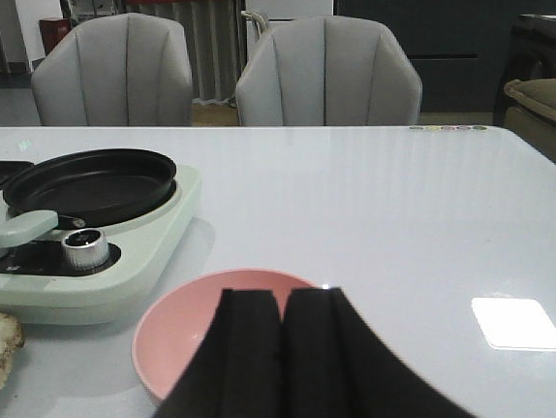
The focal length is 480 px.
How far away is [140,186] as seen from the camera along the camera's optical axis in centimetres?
52.6

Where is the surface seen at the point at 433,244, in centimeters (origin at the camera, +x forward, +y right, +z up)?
(51.5, 16.6, -3.8)

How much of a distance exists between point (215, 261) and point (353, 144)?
413 mm

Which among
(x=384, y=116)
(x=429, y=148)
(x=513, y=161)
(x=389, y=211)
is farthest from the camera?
(x=384, y=116)

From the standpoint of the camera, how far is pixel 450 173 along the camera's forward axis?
693 millimetres

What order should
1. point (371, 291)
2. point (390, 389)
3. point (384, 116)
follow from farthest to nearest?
1. point (384, 116)
2. point (371, 291)
3. point (390, 389)

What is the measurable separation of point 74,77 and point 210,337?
1.520 m

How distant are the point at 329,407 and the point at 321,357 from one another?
12 mm

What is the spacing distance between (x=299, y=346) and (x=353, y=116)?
1.264 metres

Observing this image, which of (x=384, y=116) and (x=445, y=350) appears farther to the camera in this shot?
(x=384, y=116)

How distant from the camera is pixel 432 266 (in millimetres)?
479

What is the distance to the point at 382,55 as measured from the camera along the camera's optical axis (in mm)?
1246

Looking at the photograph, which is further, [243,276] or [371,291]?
[371,291]

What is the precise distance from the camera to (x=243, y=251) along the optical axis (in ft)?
1.663

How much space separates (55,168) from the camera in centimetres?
52.5

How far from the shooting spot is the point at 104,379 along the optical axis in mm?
352

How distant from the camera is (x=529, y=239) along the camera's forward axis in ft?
1.718

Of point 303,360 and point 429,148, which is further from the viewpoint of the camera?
point 429,148

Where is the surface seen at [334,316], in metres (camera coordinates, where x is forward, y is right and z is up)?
(0.103, 0.012, -0.023)

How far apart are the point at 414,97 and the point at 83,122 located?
38.95 inches

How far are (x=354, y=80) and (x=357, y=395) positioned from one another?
4.211 ft

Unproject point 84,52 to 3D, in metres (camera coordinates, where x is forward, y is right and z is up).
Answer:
(1.420, -0.579, 0.467)

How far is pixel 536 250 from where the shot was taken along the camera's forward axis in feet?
1.651
